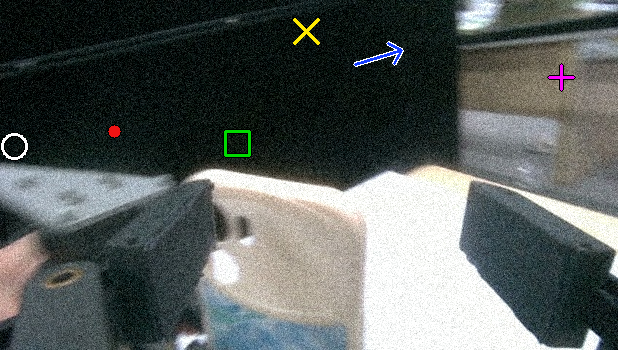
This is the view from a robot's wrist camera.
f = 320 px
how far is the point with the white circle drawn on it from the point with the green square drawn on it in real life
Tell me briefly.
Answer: Roughly 65 centimetres in a straight line.
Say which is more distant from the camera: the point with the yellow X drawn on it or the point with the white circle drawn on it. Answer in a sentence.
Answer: The point with the yellow X drawn on it is the farther one.
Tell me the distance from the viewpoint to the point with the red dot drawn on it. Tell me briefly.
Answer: Maybe 101 centimetres.
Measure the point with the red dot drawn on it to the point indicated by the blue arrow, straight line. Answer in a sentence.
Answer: It's about 114 centimetres.
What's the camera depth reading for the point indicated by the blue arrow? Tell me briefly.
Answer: About 135 centimetres.
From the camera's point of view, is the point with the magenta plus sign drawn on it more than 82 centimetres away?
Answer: Yes.
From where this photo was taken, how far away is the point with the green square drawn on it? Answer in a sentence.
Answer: It's about 120 centimetres away.
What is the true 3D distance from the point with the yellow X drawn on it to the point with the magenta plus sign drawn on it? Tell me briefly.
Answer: About 111 centimetres, straight-line.
